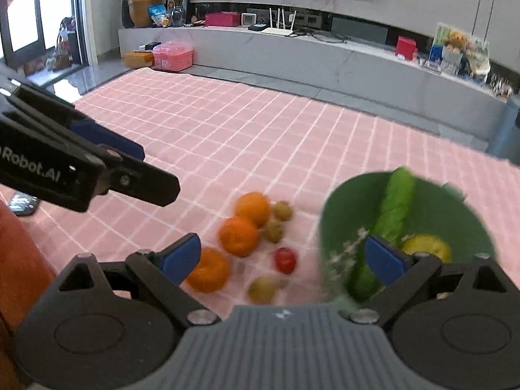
1. Dragging the mouse pointer from the tomato near 285,259 to the cucumber near 397,199 in this image, which way would it move, right or left?
right
2. To push the bowl near 469,217 off the nearer of the photo's left and right edges, which side of it do I poke, left or right?
left
3. Would the tomato near 285,259 have to shift right in the image to move horizontally toward the cucumber near 397,199?
yes
